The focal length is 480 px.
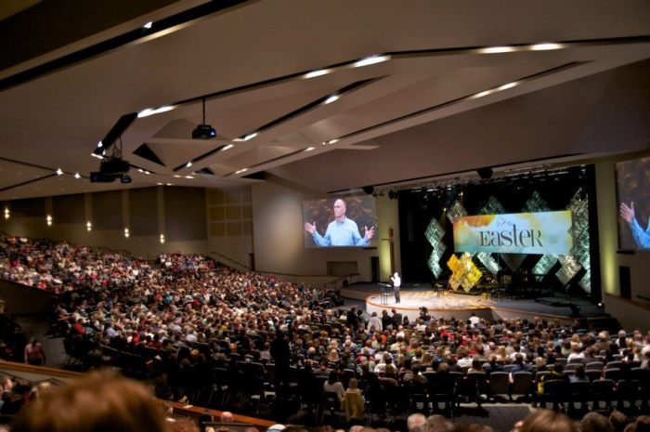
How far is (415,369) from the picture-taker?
827 centimetres

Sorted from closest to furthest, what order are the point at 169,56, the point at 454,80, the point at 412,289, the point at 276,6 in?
the point at 276,6 < the point at 169,56 < the point at 454,80 < the point at 412,289

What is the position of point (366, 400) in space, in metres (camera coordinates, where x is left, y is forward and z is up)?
(-0.68, 7.86, -3.05)

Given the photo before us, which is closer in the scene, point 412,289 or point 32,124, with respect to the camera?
point 32,124

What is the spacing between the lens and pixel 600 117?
12547 millimetres

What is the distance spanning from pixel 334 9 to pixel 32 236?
30313 mm

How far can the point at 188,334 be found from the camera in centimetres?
1184

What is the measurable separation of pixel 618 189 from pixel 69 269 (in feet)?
70.3

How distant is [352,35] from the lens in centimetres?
609

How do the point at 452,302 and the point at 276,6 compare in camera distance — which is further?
the point at 452,302

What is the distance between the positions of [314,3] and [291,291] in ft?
52.6

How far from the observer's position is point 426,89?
10383 millimetres

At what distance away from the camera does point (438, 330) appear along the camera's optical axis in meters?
12.1

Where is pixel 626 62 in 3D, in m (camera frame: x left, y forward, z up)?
(-4.88, 7.72, 2.48)

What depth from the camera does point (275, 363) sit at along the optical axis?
28.9ft

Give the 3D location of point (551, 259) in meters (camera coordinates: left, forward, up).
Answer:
(-9.12, 19.23, -1.76)

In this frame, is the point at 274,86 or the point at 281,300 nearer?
the point at 274,86

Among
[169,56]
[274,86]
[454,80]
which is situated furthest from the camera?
[454,80]

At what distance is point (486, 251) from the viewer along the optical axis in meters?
20.1

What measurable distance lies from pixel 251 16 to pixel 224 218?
2615cm

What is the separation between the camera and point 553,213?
17.7m

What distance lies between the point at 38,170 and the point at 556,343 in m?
16.3

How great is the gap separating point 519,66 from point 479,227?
12.4m
